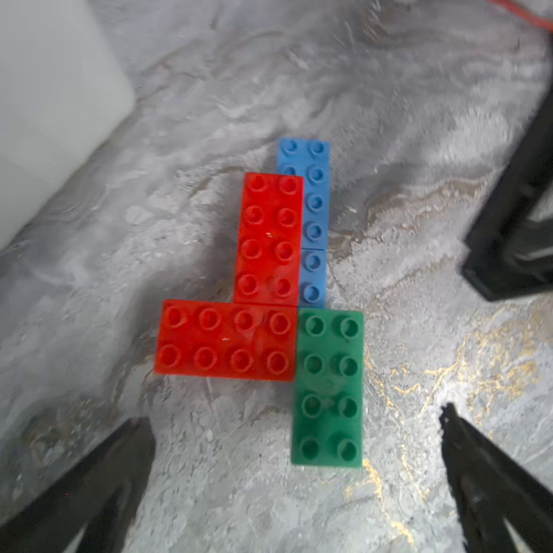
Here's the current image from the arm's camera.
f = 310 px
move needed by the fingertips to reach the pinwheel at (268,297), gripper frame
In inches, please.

Left by 0.5 in; up by 0.3 in; forward by 2.4 in.

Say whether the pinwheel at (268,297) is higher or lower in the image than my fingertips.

Higher.

